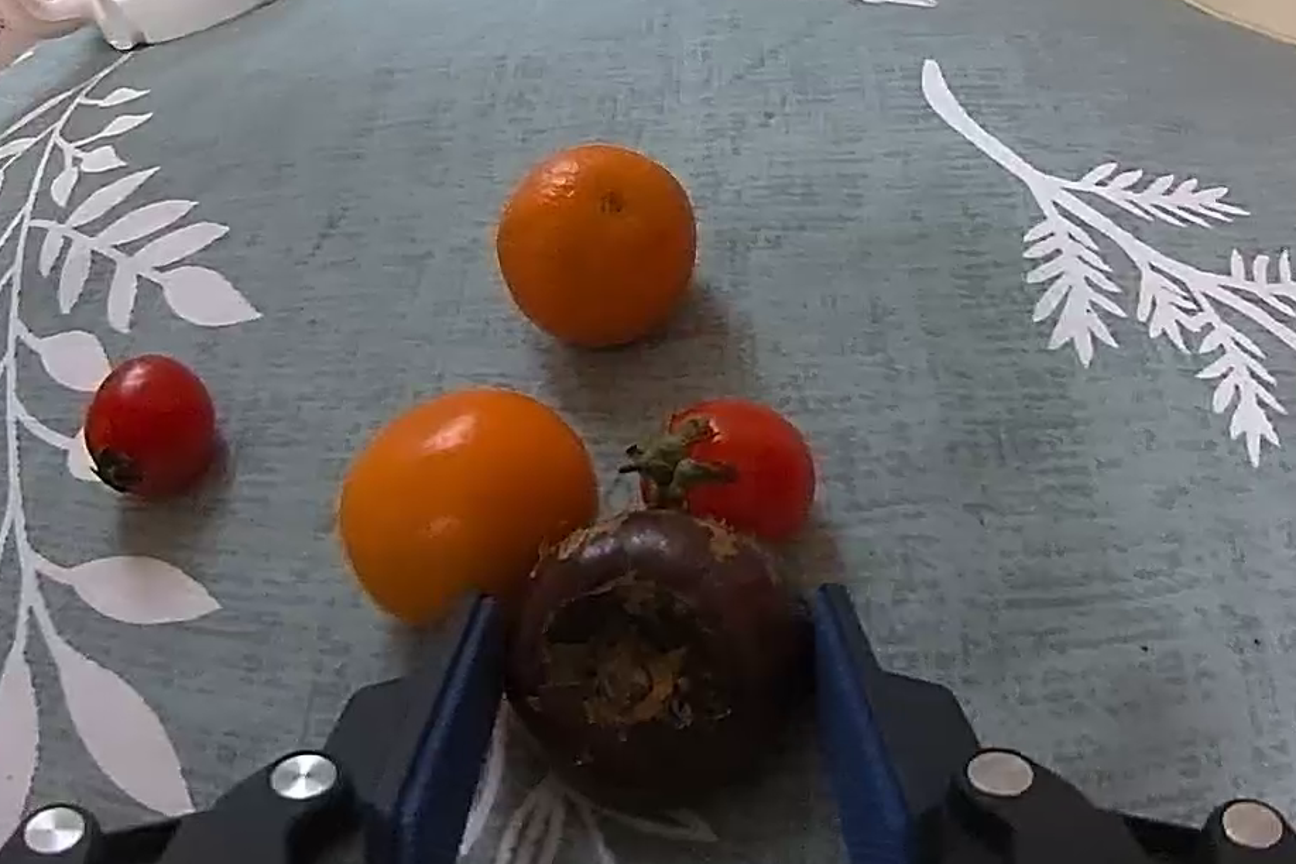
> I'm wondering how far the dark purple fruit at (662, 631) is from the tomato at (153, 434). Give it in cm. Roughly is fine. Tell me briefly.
Around 11 centimeters, point to point.
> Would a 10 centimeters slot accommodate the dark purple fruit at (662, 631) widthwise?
yes
